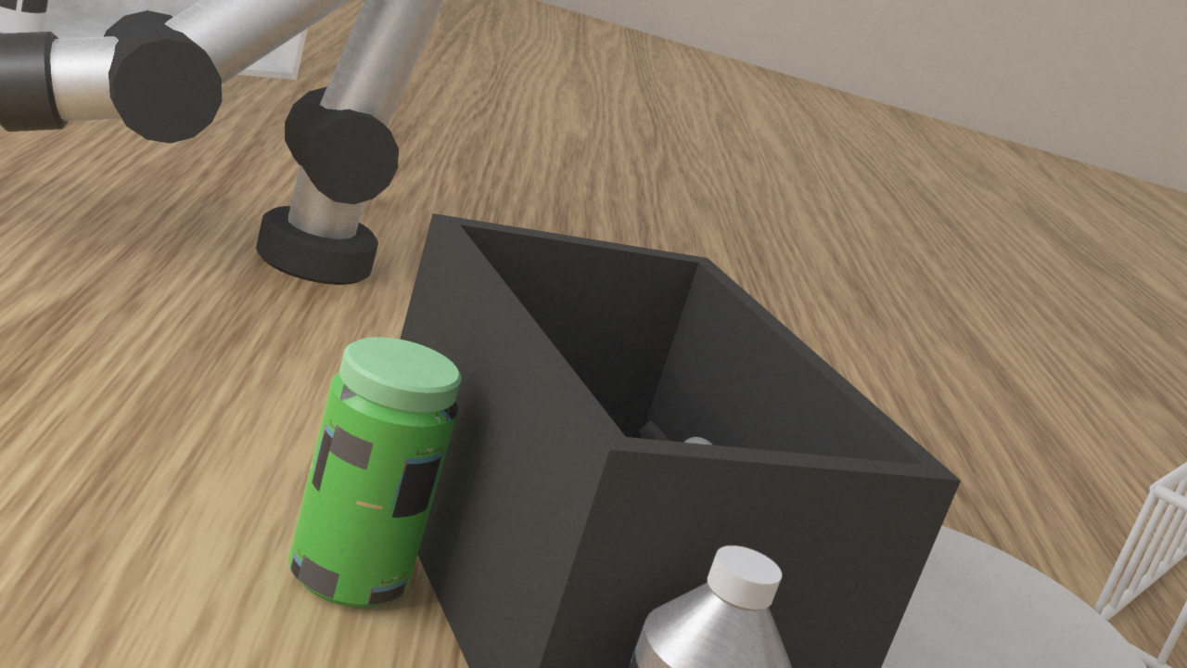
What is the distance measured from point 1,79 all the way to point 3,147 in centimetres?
30.6

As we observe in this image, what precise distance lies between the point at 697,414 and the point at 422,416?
254 mm

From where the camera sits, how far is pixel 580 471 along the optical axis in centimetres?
63.5

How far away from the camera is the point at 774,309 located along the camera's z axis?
148.8cm

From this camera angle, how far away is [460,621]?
0.744 m

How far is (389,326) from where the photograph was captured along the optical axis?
1130 millimetres

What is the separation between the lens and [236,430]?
0.892 m

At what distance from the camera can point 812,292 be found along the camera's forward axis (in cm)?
159.3

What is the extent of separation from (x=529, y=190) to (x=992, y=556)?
0.813m

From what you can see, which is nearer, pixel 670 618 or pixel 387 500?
pixel 670 618

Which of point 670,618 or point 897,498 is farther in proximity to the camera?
point 897,498

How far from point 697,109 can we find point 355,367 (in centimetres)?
187.3

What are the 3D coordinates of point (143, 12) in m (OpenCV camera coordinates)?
(-0.339, -0.242, 1.043)

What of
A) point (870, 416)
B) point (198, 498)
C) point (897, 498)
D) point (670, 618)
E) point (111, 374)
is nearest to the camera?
point (670, 618)

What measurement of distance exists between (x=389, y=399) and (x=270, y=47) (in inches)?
17.93

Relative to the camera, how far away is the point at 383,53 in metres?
1.130

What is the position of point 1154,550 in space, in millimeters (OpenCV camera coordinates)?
(416, 161, 1028)

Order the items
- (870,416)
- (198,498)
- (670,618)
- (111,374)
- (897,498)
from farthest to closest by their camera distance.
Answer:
(111,374), (198,498), (870,416), (897,498), (670,618)

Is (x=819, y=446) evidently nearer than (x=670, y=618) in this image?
No

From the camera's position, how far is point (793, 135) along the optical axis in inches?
100.04

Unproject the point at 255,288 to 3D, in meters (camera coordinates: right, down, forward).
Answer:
(-0.274, -0.037, 1.124)

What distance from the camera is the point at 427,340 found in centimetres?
84.4

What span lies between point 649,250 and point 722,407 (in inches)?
4.68
